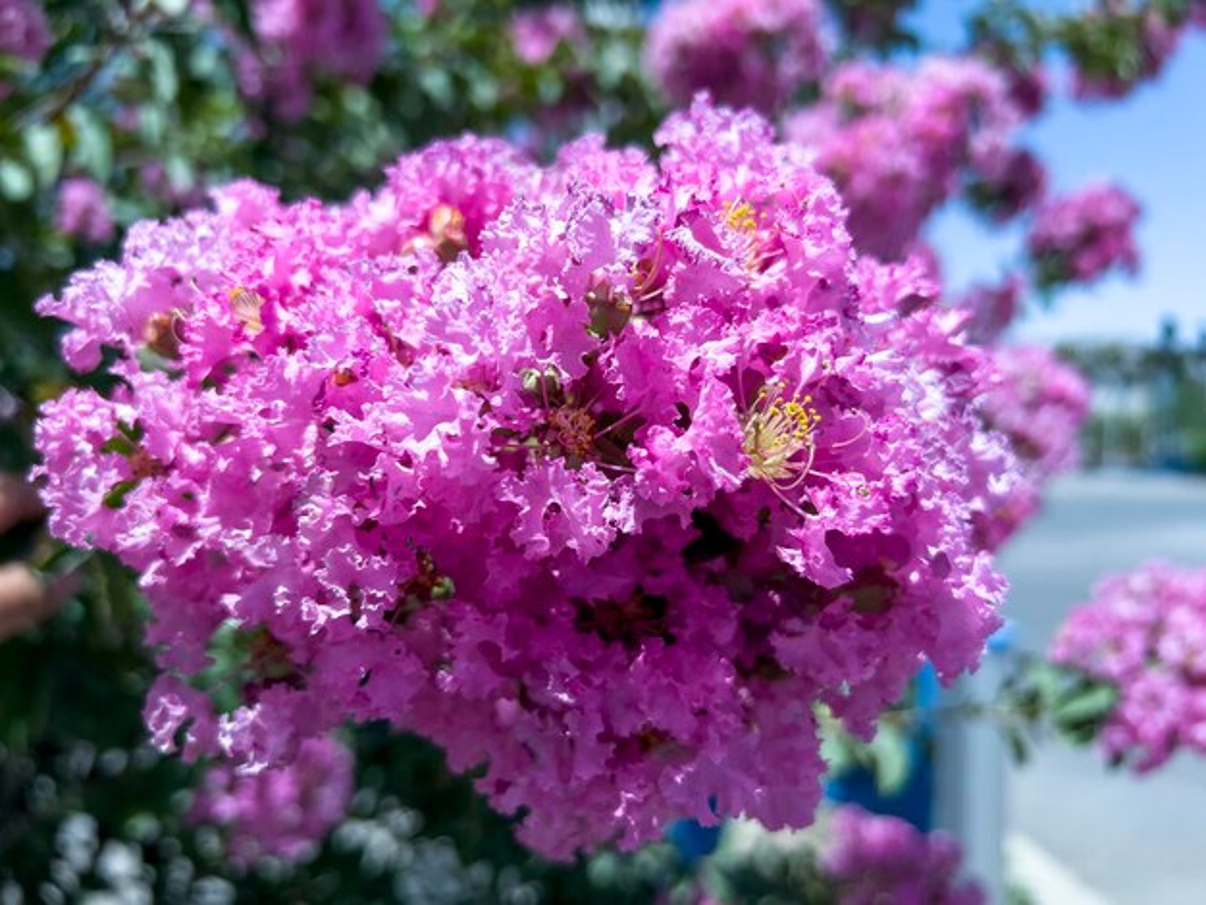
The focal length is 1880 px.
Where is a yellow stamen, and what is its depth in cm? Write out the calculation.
Location: (779, 436)
Endpoints: (777, 484), (781, 384)
Apparent span = √((781 - 777)² + (484 - 384)²) = 100 px
True span ≈ 1.9 cm
Depth = focal length × true span / apparent span = 1880 × 1.9 / 100 = 35.7 cm
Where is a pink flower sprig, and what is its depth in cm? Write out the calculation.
Location: (914, 143)
Endpoints: (788, 137), (1012, 139)
Apparent span = √((1012 - 788)² + (139 - 137)²) = 224 px
True span ≈ 10.2 cm
Depth = focal length × true span / apparent span = 1880 × 10.2 / 224 = 85.6 cm
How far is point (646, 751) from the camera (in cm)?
37.5
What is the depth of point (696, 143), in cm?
39.4
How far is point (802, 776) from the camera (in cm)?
38.2
